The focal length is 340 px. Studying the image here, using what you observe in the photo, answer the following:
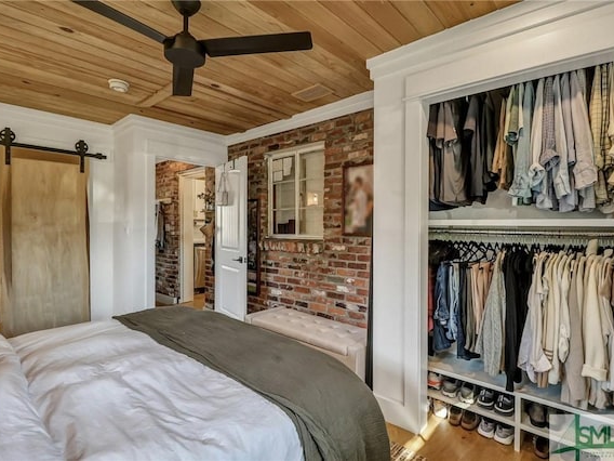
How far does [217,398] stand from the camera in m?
1.23

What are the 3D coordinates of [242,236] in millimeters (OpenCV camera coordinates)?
(-707, 66, 3785)

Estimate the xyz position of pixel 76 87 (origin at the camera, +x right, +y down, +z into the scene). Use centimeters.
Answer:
(-186, -116, 280)

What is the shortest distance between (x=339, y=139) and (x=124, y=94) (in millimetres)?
1896

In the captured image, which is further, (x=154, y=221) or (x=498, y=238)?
(x=154, y=221)

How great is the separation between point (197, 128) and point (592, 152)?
141 inches

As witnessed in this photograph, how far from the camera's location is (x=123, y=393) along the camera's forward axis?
1.22 m

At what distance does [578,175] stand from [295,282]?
2519mm

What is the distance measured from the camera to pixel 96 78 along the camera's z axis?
8.63 ft

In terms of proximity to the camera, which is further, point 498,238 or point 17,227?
point 17,227

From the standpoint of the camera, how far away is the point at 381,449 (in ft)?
4.56

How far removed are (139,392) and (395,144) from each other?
1.89m

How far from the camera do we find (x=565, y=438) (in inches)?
72.4

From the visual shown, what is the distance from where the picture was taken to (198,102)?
3109mm

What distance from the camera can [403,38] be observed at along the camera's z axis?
6.56 feet

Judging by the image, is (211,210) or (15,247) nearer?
(15,247)

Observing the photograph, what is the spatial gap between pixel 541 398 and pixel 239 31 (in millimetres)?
2688

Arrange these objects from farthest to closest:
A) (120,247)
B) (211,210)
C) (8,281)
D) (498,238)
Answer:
(211,210), (120,247), (8,281), (498,238)

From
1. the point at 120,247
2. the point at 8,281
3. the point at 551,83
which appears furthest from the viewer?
the point at 120,247

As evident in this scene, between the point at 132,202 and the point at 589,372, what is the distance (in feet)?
12.6

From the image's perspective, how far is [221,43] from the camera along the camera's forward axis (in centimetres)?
162

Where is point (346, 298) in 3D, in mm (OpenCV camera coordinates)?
(362, 616, 3102)

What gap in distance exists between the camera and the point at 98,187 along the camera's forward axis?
150 inches
